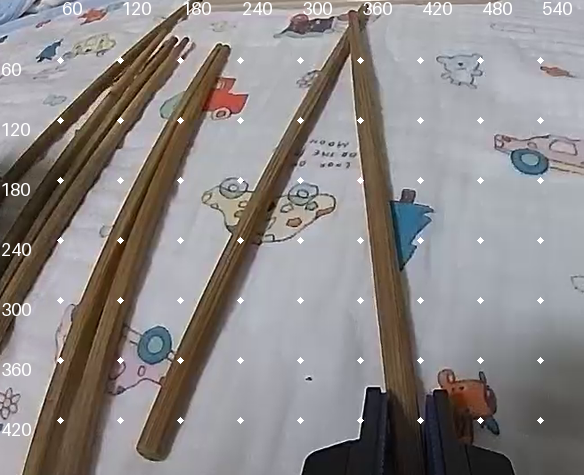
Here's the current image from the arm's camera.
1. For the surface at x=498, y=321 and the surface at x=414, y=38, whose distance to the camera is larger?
Farther: the surface at x=414, y=38
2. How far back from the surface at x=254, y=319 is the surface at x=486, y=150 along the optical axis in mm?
Looks like 27mm.
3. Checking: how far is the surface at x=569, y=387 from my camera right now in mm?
118mm, roughly.
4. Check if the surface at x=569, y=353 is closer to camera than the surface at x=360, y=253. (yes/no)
Yes.
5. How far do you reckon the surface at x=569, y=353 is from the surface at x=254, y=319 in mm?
~88mm
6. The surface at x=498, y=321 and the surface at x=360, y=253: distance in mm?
~47mm
